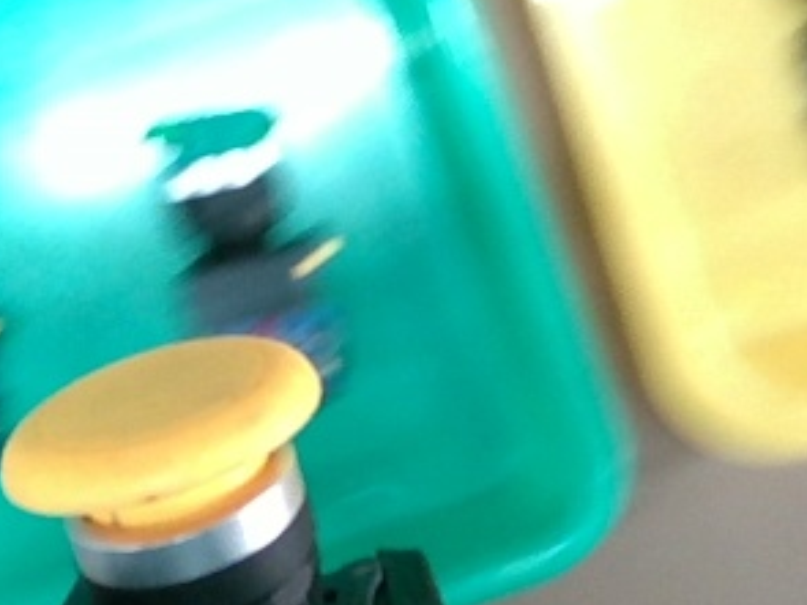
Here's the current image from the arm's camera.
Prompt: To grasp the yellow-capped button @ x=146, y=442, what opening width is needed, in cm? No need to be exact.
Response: It measures about 4 cm.

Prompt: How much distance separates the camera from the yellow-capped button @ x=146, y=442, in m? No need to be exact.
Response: It's about 0.13 m away.

